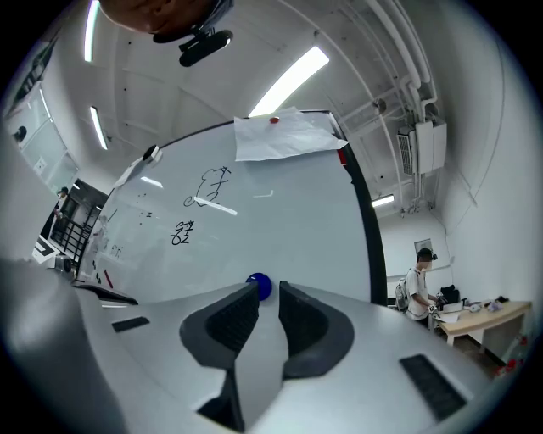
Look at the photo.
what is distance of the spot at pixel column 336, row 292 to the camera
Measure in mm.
113
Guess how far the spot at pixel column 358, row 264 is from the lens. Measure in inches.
4.8
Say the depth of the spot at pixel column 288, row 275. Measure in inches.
5.2
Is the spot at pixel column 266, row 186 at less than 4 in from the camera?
No
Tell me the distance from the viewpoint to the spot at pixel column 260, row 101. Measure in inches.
42.8
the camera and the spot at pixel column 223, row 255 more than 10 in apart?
No
